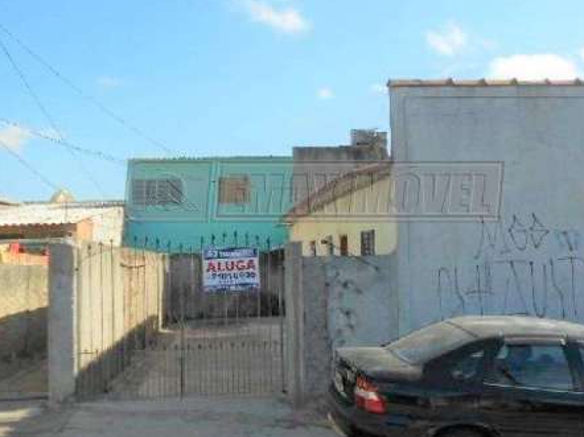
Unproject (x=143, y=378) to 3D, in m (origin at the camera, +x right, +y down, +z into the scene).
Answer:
(-2.42, 2.60, 13.35)

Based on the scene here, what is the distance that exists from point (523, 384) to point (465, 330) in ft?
2.41

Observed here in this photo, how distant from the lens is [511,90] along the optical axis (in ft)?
34.0

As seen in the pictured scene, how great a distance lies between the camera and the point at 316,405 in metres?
9.80

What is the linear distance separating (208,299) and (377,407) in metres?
17.9

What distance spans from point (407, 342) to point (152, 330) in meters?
12.4

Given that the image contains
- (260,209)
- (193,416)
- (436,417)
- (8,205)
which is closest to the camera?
(436,417)

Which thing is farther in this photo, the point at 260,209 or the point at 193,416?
the point at 260,209

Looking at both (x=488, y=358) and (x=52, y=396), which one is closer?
(x=488, y=358)

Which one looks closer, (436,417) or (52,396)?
(436,417)

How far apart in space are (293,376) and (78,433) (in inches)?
103

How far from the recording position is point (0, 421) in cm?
903

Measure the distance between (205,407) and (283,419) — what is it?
3.41ft

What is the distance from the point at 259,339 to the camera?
50.3ft

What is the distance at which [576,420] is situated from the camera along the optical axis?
6.78 metres

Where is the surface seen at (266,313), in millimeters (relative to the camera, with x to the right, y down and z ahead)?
(-801, 2969, 25473)

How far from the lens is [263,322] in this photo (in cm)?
2183

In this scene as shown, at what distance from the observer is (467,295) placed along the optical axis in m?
10.2

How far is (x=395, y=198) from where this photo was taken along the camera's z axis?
10604mm

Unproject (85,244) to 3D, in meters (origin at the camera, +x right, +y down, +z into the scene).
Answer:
(-2.69, 0.34, 10.67)

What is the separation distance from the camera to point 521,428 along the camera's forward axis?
6.74m

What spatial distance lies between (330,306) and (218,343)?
767 cm

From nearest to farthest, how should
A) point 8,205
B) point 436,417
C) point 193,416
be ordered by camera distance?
point 436,417, point 193,416, point 8,205
